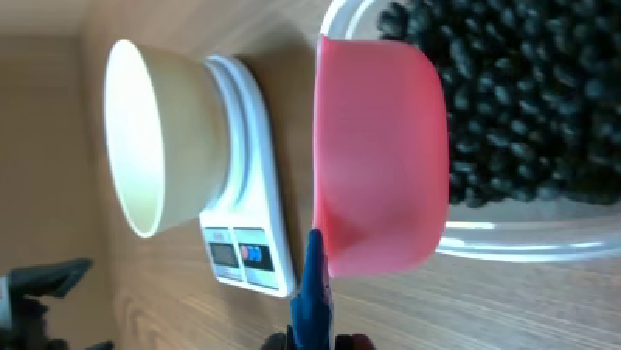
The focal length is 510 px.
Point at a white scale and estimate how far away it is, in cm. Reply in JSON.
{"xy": [242, 224], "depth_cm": 45.4}
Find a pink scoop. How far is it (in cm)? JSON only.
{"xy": [381, 129], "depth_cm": 12.8}
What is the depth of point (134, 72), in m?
0.468
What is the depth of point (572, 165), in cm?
17.0
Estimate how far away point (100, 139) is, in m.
1.015
